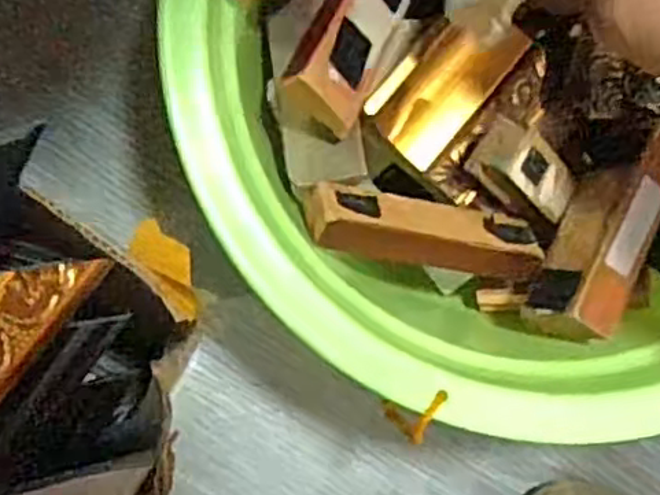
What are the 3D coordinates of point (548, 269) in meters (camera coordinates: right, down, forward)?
(0.122, 0.012, 0.483)

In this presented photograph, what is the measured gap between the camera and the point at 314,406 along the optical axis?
588 millimetres

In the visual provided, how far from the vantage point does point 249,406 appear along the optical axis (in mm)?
583

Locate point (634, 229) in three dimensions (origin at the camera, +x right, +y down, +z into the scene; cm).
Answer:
(16.5, -1.0, 46.6)

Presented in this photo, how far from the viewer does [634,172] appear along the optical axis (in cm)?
48.1

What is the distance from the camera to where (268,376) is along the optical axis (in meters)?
0.58

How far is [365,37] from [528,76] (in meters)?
0.10

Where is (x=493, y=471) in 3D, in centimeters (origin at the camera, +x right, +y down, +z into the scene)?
(10.9, 14.9, 58.7)

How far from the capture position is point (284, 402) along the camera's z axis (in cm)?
58.6

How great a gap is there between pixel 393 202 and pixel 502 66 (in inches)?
4.10

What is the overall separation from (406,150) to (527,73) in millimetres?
87

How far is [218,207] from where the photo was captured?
0.41 metres

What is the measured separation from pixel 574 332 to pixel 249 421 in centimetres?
23.2

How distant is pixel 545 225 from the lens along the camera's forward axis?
49.8cm

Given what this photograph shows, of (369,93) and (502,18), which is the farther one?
(369,93)

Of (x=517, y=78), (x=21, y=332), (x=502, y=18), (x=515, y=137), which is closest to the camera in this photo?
(x=21, y=332)

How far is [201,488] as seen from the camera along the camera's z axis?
1.892 feet

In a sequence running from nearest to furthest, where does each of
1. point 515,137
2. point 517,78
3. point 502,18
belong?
point 502,18
point 515,137
point 517,78

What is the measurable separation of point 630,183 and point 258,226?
21.2cm

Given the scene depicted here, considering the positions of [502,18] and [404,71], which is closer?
[502,18]

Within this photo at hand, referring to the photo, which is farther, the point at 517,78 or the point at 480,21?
the point at 517,78

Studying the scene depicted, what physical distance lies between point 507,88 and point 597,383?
0.17m

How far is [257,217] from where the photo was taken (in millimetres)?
420
